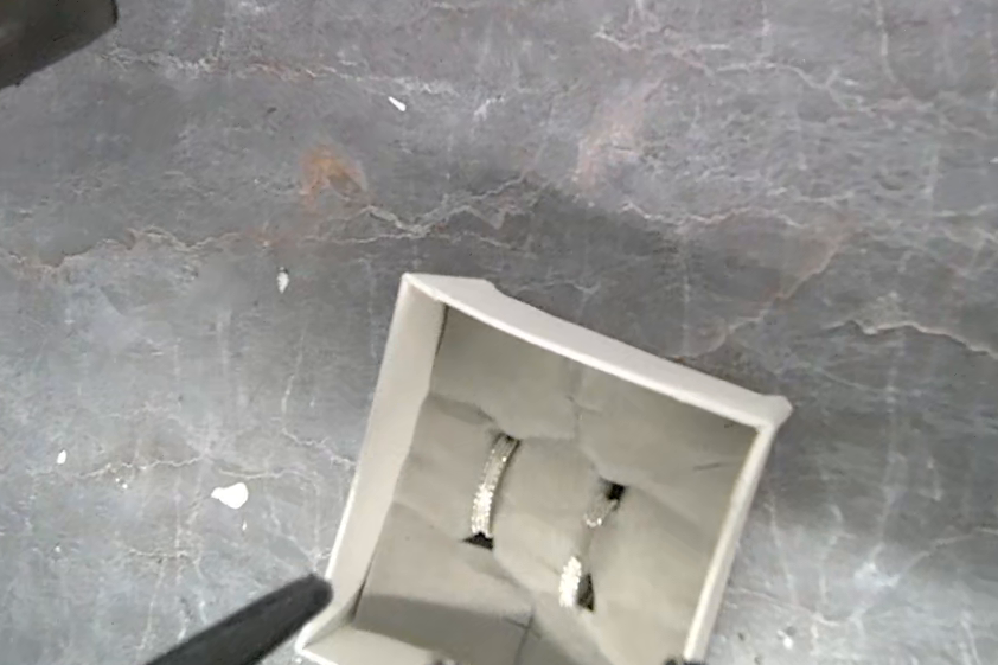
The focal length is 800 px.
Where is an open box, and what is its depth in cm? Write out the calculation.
Location: (386, 428)
Edges: (346, 503), (715, 626)
Span in the image = √((715 - 346)² + (626 - 503)²) = 389 px
True span ≈ 7.5 cm
Distance from the camera = focal length × true span / span in the image = 800 × 7.5 / 389 = 15.4 cm
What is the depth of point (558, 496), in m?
0.157
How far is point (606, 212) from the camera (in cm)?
17.3
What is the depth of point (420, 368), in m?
0.166
